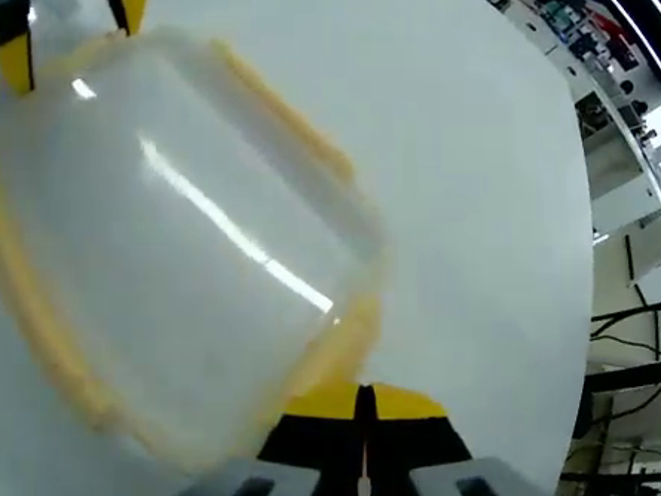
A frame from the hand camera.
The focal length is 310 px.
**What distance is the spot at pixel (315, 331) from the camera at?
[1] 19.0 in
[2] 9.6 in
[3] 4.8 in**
3

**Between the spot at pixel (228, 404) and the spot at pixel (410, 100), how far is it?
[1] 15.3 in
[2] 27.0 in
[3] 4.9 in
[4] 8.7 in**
4

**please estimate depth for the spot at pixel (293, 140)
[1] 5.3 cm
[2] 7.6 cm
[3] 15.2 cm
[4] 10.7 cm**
3

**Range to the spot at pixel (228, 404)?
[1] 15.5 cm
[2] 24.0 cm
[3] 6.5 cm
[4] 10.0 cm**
4

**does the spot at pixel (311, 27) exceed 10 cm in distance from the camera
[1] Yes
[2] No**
1

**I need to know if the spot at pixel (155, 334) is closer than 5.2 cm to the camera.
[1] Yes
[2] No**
2

